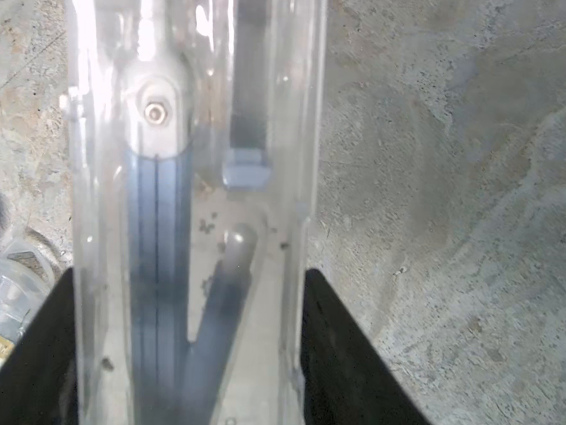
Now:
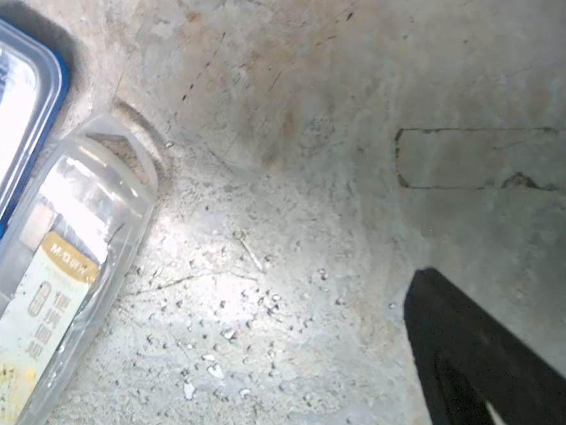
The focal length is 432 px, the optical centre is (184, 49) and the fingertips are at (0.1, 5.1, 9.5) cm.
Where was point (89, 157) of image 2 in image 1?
[11, 271]
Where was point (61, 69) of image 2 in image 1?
out of view
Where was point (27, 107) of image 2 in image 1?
out of view
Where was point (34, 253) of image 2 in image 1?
out of view
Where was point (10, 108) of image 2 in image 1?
out of view
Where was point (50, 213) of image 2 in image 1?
out of view
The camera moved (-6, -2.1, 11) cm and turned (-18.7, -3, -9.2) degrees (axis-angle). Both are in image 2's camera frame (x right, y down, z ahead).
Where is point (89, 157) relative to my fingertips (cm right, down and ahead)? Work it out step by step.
In image 1: (11, 271)
Lens distortion: small, but non-square pixels can throw off triangulation
Depth ≈ 15.8 cm
Right of the camera ≈ -3.5 cm
Down from the camera ≈ 3.7 cm
From the fingertips = (right, down, depth) - fingertips = (-3.5, 3.7, 15.8) - (0.1, 5.1, 9.5) = (-3.6, -1.4, 6.3) cm
If I closed now, would that point be between the fingertips? no
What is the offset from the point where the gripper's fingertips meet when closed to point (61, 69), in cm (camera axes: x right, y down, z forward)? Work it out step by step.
In image 1: out of view, so can't triangulate
Depth ≈ 16.2 cm
Right of the camera = (x - centre x) × depth / focal length = (61 - 184) × 16.2 / 432 = -4.6 cm
Down from the camera = (y - centre y) × depth / focal length = (69 - 49) × 16.2 / 432 = 0.8 cm
From the fingertips = (right, down, depth) - fingertips = (-4.6, 0.8, 16.2) - (0.1, 5.1, 9.5) = (-4.7, -4.3, 6.7) cm
If I closed now, would that point be between the fingertips? no
